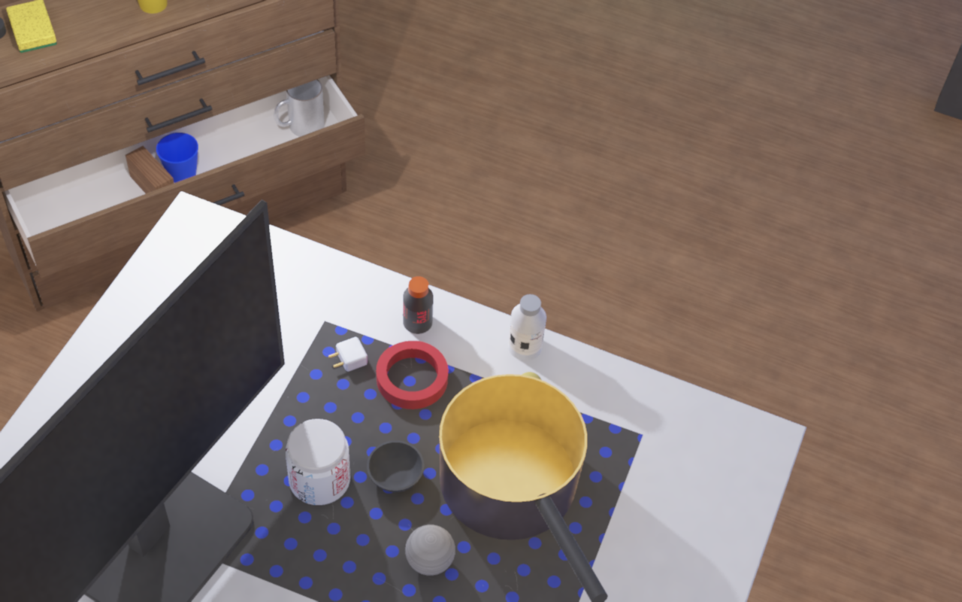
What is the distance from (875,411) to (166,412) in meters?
1.867

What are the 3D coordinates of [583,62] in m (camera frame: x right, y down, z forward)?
(0.269, -0.623, 3.724)

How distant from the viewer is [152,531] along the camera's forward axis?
1888 mm

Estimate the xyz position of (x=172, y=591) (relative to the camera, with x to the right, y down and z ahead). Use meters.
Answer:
(-0.407, 0.383, 1.874)

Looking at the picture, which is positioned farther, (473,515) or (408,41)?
(408,41)

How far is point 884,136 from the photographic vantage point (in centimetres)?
361.7

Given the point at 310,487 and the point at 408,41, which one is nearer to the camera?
the point at 310,487

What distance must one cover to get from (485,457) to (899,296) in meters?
1.630

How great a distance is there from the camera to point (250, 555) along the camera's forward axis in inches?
75.62

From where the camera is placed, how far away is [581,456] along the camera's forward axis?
194.6 centimetres

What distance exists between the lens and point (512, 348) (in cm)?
212.2

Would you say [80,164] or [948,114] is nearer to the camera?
[80,164]

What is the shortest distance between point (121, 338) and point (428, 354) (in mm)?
459

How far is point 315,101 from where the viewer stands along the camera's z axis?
10.048ft

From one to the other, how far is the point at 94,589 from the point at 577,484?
66.2 cm

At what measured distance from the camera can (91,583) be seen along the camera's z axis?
5.833ft

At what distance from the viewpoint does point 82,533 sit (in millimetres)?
1692
